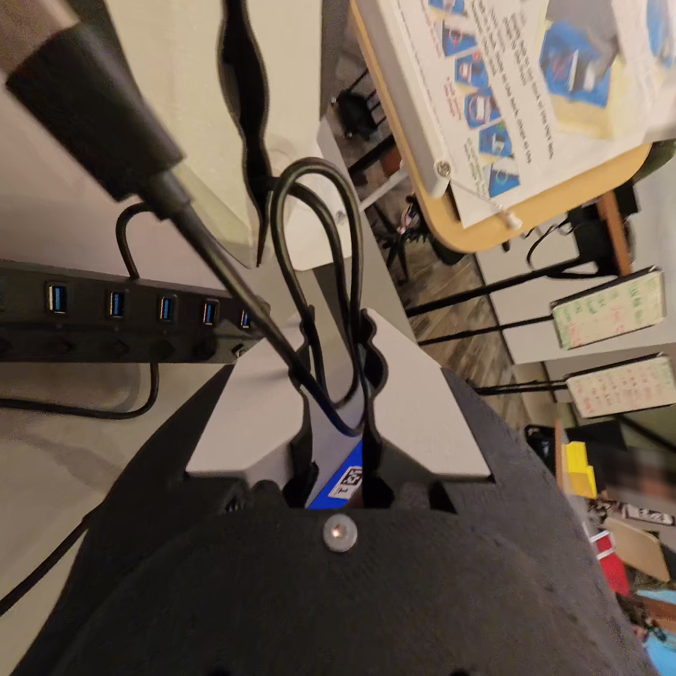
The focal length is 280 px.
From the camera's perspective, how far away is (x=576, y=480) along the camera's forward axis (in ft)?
6.146

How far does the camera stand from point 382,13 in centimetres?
20.5

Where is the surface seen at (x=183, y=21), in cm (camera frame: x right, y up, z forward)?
(-3.7, 7.6, 6.8)

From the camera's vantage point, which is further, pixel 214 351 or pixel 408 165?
pixel 408 165

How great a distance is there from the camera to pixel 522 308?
3957 millimetres

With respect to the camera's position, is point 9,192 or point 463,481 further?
point 9,192

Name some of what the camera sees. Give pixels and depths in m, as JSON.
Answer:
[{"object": "printed sheet", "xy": [512, 91], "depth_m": 0.239}, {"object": "black hub", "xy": [128, 318], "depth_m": 0.137}]

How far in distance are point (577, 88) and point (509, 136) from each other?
0.241 feet

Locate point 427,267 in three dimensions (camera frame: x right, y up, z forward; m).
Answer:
(0.871, 0.692, 2.768)

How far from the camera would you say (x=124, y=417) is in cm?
18.3

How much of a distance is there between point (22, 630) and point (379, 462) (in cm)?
21.0

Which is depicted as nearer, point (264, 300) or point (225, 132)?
point (225, 132)

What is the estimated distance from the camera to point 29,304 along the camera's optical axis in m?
0.118

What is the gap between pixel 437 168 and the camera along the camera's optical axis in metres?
0.230

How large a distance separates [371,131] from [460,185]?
98.23 inches

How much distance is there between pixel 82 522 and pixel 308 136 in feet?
0.758

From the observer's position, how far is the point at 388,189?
30.1 cm

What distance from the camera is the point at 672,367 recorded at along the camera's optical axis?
4.825 metres
